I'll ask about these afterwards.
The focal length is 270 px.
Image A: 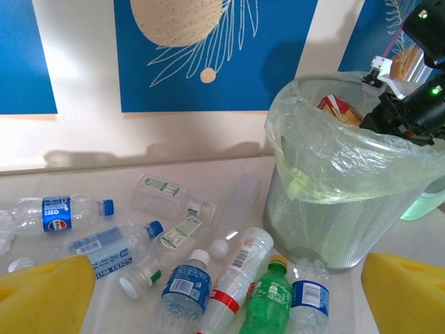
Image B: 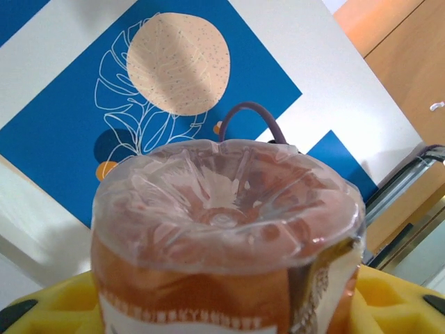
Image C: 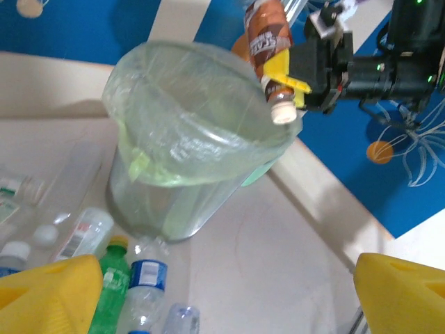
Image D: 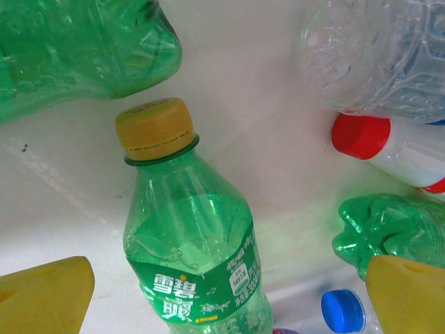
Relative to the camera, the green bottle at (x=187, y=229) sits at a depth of 11.0cm.
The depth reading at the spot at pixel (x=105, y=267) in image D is 16.6cm.
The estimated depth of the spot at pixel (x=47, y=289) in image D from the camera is 7.2cm.
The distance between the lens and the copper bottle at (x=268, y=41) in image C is 34.3cm.
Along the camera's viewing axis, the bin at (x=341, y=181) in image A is 34.7cm out.
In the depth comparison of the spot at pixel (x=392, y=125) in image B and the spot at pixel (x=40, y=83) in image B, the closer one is the spot at pixel (x=40, y=83) in image B.
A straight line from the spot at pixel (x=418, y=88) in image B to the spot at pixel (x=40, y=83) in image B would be 114.4cm long.
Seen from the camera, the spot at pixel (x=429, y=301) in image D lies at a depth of 6.5cm.
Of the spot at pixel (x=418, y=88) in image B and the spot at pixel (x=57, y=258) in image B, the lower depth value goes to the spot at pixel (x=57, y=258) in image B.
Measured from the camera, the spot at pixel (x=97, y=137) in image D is 13.6cm away.
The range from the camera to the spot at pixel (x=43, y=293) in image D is 7.1cm.
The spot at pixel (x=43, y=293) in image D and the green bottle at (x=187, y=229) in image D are 5.2cm apart.
